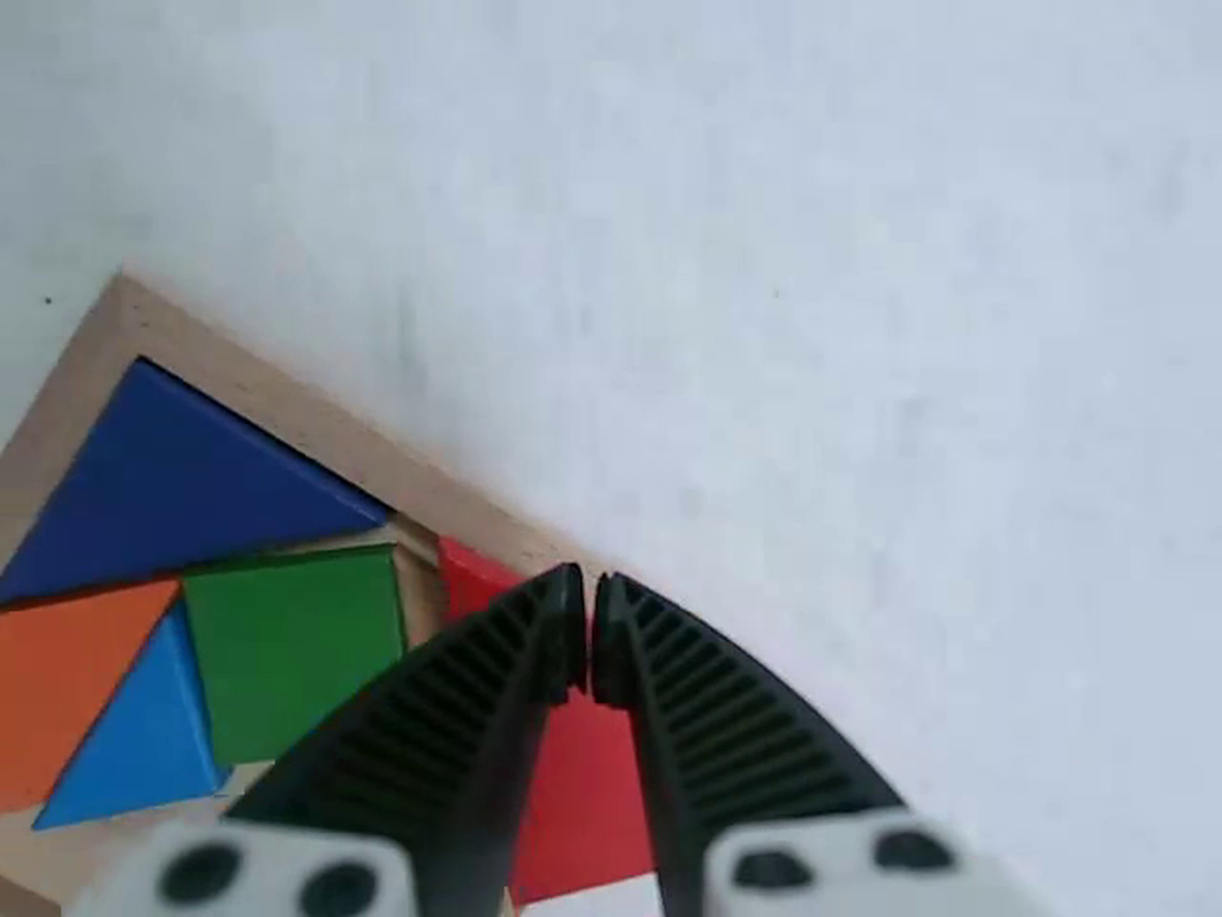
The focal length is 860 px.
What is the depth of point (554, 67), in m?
0.144
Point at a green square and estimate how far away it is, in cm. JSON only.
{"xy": [298, 639], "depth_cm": 15.3}
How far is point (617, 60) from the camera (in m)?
0.144
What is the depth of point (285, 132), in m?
0.144
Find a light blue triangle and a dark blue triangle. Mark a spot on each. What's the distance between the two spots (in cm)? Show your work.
Light blue triangle: at (140, 747), depth ≈ 15.9 cm
Dark blue triangle: at (172, 476), depth ≈ 14.8 cm
Gap in the image plane ≈ 5.1 cm
Depth gap = 15.9 - 14.8 = 1.1 cm
Distance = √(gap in the image plane² + depth gap²) = √(5.1² + 1.1²) = 5.2 cm
